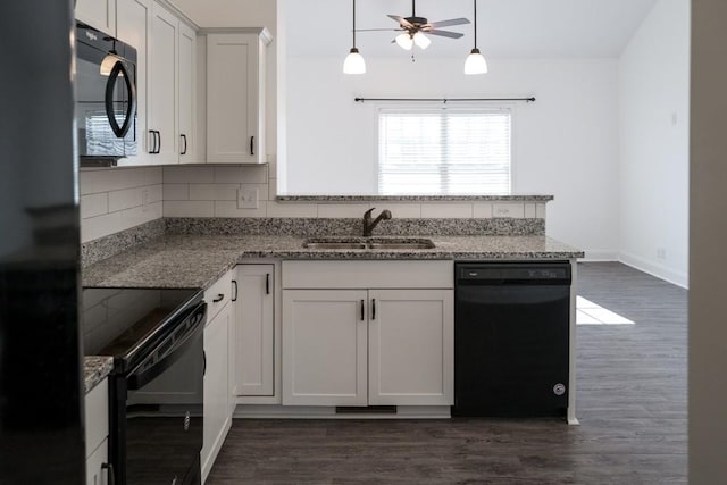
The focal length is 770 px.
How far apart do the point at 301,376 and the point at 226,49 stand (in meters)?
1.69

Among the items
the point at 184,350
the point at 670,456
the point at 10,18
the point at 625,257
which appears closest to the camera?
the point at 10,18

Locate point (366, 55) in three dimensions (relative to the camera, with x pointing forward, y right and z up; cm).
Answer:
(939, 3, 229)

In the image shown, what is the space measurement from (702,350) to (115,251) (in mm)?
2677

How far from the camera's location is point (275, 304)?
363 cm

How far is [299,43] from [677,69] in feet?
13.7

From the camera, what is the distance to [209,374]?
9.18 ft

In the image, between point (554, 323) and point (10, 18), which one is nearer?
point (10, 18)

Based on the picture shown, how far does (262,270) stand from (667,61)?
237 inches

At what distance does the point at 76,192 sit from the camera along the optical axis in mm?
668

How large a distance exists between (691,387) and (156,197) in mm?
3212

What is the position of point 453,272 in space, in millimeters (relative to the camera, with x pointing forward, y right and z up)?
(3551, 417, -136)

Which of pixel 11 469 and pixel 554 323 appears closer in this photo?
pixel 11 469

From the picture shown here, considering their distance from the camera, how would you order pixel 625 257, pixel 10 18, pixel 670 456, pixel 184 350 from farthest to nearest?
pixel 625 257, pixel 670 456, pixel 184 350, pixel 10 18

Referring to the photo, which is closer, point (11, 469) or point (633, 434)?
point (11, 469)

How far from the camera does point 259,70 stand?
13.0ft

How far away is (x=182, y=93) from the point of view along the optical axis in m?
3.62

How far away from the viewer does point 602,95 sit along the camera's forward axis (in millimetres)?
9469

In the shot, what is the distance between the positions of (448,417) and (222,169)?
5.95 ft

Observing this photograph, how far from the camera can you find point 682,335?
5.51m

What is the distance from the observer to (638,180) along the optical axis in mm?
8859

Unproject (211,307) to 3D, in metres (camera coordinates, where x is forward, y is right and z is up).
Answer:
(2.88, -0.57, -0.24)

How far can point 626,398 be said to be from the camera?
4043 millimetres
